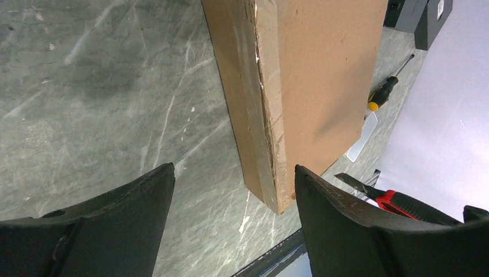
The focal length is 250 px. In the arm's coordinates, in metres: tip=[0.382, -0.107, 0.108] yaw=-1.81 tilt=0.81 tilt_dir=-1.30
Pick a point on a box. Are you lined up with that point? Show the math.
Box: pixel (296, 46)
Where the gripper would land if it went straight down: (160, 118)
Error right in the picture ≈ 0.089 m
Error up in the picture ≈ 0.057 m
Picture right, in the arm's axes = (cos(yaw), sin(yaw)) = (cos(-1.81), sin(-1.81)) = (-0.237, -0.972)
Picture up, in the arm's axes = (-sin(yaw), cos(yaw)) = (0.972, -0.237)
Move = error right · picture right + error up · picture up = 0.089 · (-0.237, -0.972) + 0.057 · (0.972, -0.237) = (0.034, -0.100) m
New position = tip + move = (0.382, -0.107) + (0.034, -0.100) = (0.416, -0.207) m
Distance to move = √(0.034² + (-0.100)²) = 0.106 m
Lined up (within 0.02 m)? 0.106 ≥ 0.02, so no
